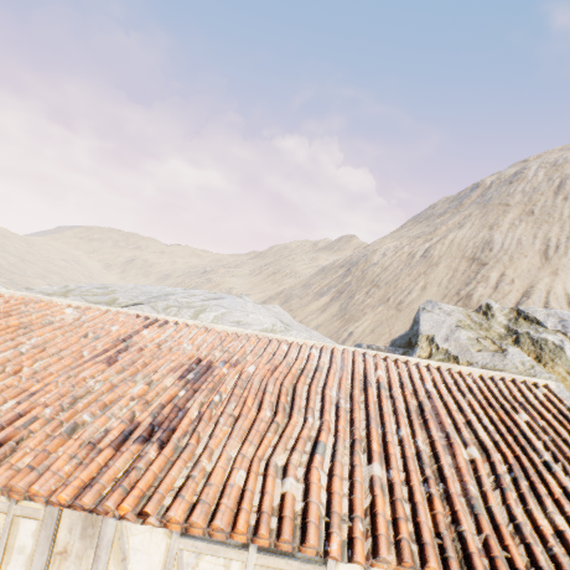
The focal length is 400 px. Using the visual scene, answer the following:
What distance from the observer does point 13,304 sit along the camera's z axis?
7.47 m

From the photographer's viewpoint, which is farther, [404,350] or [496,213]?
[496,213]

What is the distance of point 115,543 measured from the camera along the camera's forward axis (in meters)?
4.18

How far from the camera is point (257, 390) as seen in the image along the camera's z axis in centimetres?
536

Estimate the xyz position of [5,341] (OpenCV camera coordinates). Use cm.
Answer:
(-390, 79, 601)

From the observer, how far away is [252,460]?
397 cm

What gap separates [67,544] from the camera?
430 centimetres

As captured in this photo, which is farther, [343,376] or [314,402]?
[343,376]

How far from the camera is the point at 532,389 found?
6.26 metres

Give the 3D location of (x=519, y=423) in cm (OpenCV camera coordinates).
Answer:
(320, 188, 514)

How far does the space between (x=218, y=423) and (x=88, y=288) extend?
59.5 feet

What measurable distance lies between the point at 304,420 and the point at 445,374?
3.00 meters

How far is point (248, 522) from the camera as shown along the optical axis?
328 centimetres

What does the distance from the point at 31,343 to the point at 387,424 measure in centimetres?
504

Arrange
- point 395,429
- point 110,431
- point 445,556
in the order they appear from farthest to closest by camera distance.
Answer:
point 395,429, point 110,431, point 445,556

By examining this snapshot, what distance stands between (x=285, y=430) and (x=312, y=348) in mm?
2526

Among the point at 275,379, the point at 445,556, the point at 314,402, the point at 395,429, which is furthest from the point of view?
the point at 275,379

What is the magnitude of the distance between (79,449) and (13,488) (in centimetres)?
58

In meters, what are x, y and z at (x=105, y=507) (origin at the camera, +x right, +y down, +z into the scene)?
(-1.39, 1.76, 3.31)

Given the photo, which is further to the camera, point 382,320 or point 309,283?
point 309,283

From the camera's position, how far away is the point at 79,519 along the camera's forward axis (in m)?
4.23

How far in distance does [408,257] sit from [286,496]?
176 ft

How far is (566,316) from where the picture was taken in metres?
13.9
